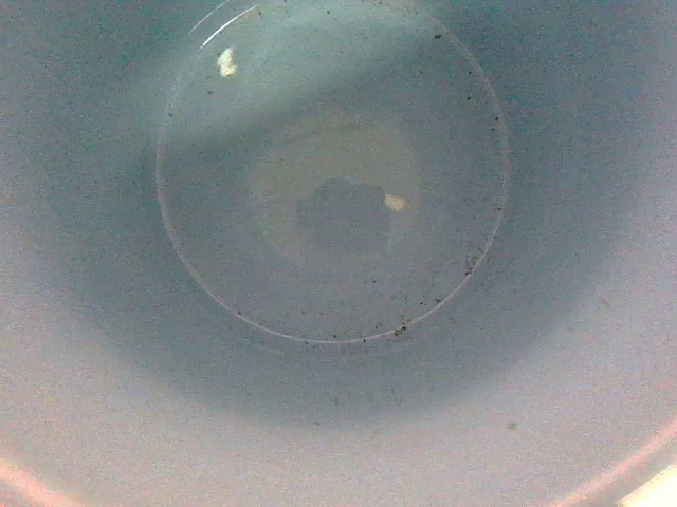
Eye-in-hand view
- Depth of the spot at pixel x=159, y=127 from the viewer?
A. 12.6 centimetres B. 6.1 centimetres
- A. 12.6 centimetres
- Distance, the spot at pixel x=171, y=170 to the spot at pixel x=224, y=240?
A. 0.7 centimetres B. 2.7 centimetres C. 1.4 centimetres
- B. 2.7 centimetres
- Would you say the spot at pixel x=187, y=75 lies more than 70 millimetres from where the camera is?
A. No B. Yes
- B. Yes
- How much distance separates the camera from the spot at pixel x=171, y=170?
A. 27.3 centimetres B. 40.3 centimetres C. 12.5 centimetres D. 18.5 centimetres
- C. 12.5 centimetres
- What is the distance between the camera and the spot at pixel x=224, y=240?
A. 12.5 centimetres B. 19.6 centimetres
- A. 12.5 centimetres
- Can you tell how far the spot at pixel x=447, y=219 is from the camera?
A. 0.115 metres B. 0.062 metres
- A. 0.115 metres
